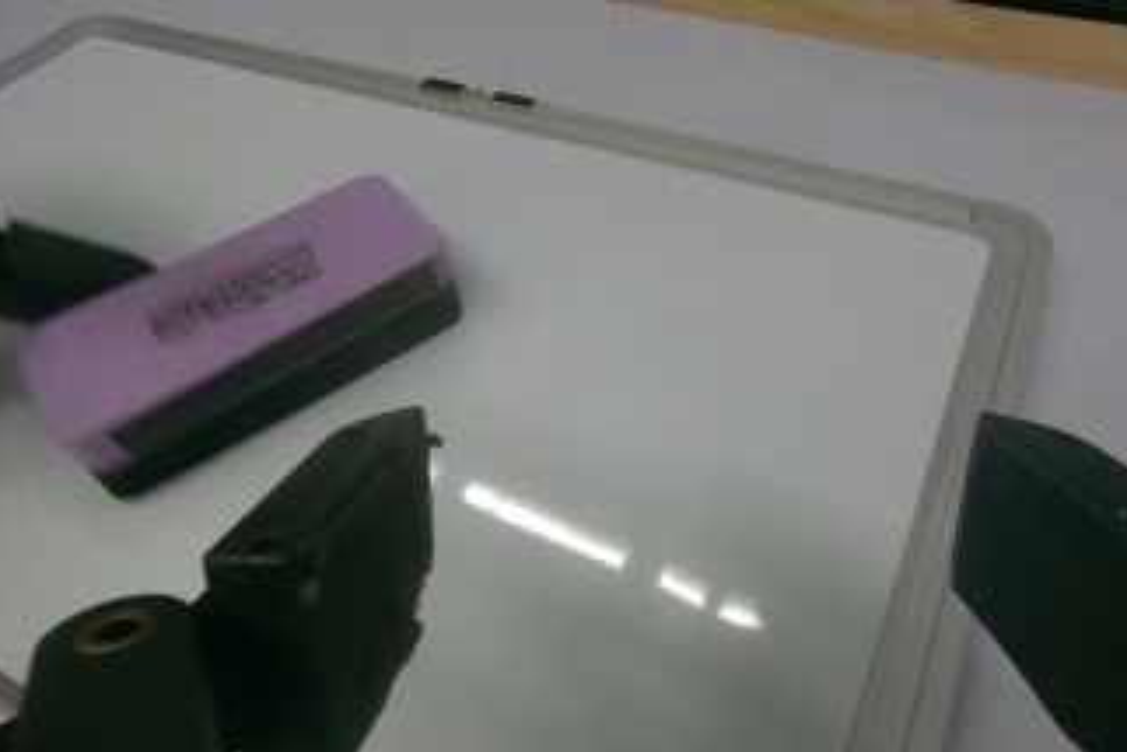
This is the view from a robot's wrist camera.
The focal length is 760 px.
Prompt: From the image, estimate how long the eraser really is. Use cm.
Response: End to end, the eraser spans about 10.9 centimetres.

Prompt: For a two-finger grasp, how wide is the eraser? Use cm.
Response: The eraser has a width of 5.2 centimetres.

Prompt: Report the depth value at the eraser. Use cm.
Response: The distance between the lens and the eraser is 19.7 centimetres.

